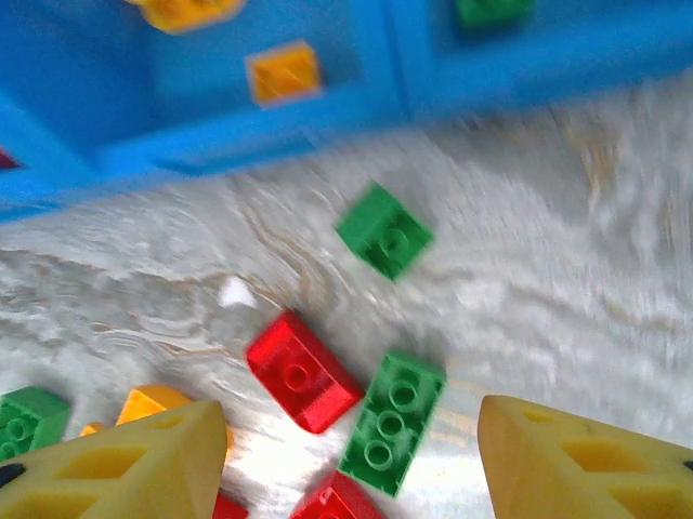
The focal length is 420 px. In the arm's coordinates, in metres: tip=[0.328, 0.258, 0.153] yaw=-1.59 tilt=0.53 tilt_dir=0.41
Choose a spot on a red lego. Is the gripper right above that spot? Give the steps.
Red lego: pixel (295, 367)
Spot straight below the gripper: (411, 336)
Error right in the picture ≈ -0.057 m
Error up in the picture ≈ -0.013 m
Picture right, in the arm's axes = (cos(yaw), sin(yaw)) = (cos(-1.59), sin(-1.59)) = (-0.019, -1.000)
Picture up, in the arm's axes = (-sin(yaw), cos(yaw)) = (1.000, -0.019)
Move = error right × picture right + error up × picture up = -0.057 × (-0.019, -1.000) + (-0.013) × (1.000, -0.019) = (-0.012, 0.057) m
Target = tip + move = (0.328, 0.258) + (-0.012, 0.057) = (0.316, 0.315) m
Length of the move = √((-0.012)² + 0.057²) = 0.058 m
Lined up (within 0.02 m)? 0.058 ≥ 0.02, so no
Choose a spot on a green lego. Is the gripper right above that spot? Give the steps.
Green lego: pixel (407, 386)
Spot straight below the gripper: (411, 336)
Error right in the picture ≈ -0.001 m
Error up in the picture ≈ -0.021 m
Picture right, in the arm's axes = (cos(yaw), sin(yaw)) = (cos(-1.59), sin(-1.59)) = (-0.019, -1.000)
Picture up, in the arm's axes = (-sin(yaw), cos(yaw)) = (1.000, -0.019)
Move = error right × picture right + error up × picture up = -0.001 × (-0.019, -1.000) + (-0.021) × (1.000, -0.019) = (-0.021, 0.001) m
Target = tip + move = (0.328, 0.258) + (-0.021, 0.001) = (0.307, 0.259) m
Length of the move = √((-0.021)² + 0.001²) = 0.021 m
Lined up (within 0.02 m)? 0.021 ≥ 0.02, so no
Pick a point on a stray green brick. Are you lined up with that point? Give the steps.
Stray green brick: pixel (35, 416)
Spot straight below the gripper: (411, 336)
Error right in the picture ≈ -0.215 m
Error up in the picture ≈ -0.046 m
Picture right, in the arm's axes = (cos(yaw), sin(yaw)) = (cos(-1.59), sin(-1.59)) = (-0.019, -1.000)
Picture up, in the arm's axes = (-sin(yaw), cos(yaw)) = (1.000, -0.019)
Move = error right × picture right + error up × picture up = -0.215 × (-0.019, -1.000) + (-0.046) × (1.000, -0.019) = (-0.042, 0.216) m
Target = tip + move = (0.328, 0.258) + (-0.042, 0.216) = (0.286, 0.474) m
Length of the move = √((-0.042)² + 0.216²) = 0.220 m
Lined up (within 0.02 m)? 0.220 ≥ 0.02, so no
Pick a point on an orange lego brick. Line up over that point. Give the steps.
Orange lego brick: pixel (285, 72)
Spot straight below the gripper: (411, 336)
Error right in the picture ≈ -0.056 m
Error up in the picture ≈ 0.132 m
Picture right, in the arm's axes = (cos(yaw), sin(yaw)) = (cos(-1.59), sin(-1.59)) = (-0.019, -1.000)
Picture up, in the arm's axes = (-sin(yaw), cos(yaw)) = (1.000, -0.019)
Move = error right × picture right + error up × picture up = -0.056 × (-0.019, -1.000) + 0.132 × (1.000, -0.019) = (0.133, 0.053) m
Target = tip + move = (0.328, 0.258) + (0.133, 0.053) = (0.461, 0.311) m
Length of the move = √(0.133² + 0.053²) = 0.143 m
Lined up already (within 0.02 m)? 0.143 ≥ 0.02, so no
